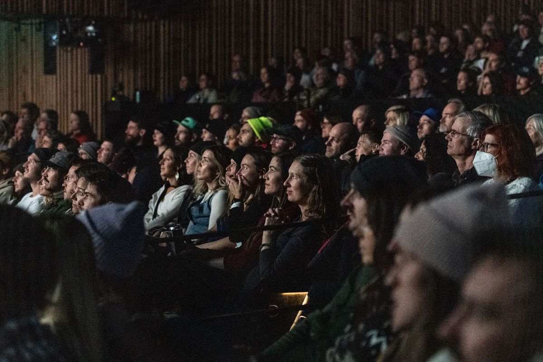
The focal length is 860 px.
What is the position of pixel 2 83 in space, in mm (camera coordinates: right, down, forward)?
(-3546, -1294, 11352)

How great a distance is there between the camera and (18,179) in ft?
19.7

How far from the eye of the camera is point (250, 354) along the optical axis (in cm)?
294

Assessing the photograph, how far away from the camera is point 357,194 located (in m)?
2.22

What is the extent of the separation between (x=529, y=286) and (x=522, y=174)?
2.24m

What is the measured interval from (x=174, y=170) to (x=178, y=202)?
1.32 feet

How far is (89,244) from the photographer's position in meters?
2.08

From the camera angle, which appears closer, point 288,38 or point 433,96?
point 433,96

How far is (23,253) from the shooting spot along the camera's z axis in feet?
6.65

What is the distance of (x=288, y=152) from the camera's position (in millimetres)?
4500

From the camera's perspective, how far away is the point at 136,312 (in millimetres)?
2576

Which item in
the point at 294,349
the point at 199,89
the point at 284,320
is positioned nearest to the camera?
the point at 294,349

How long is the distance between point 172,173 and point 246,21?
613cm

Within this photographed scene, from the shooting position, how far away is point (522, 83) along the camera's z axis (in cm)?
754

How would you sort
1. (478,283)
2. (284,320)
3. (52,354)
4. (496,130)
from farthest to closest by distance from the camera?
(496,130) → (284,320) → (52,354) → (478,283)

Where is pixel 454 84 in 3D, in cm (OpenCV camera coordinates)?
(181, -95, 852)

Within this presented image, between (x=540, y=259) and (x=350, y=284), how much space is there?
1.81 ft

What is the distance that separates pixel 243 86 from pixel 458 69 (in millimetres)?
2586

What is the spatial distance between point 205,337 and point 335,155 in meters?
3.00

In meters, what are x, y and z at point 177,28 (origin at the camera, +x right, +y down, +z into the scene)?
(-1.27, -2.07, 11.67)

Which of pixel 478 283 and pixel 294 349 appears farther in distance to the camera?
pixel 294 349

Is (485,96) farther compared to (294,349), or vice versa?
(485,96)

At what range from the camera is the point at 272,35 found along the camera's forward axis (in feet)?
39.2
